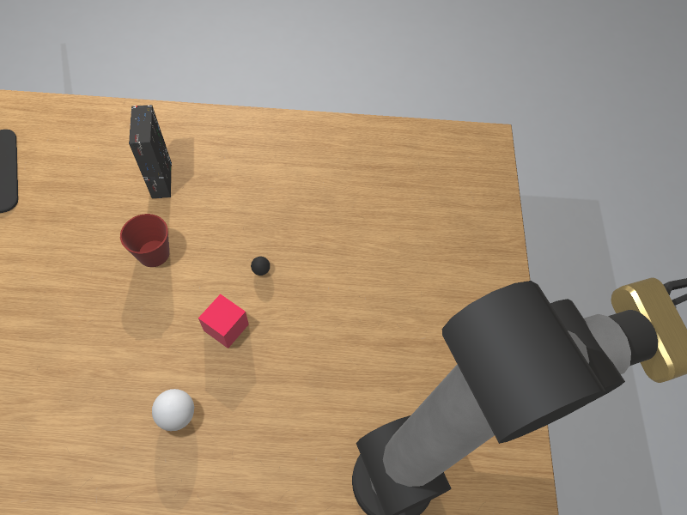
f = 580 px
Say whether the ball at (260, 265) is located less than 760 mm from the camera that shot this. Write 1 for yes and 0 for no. 0
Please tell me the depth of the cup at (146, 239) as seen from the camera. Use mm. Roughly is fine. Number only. 1139
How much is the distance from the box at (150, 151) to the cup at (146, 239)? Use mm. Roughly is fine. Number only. 175
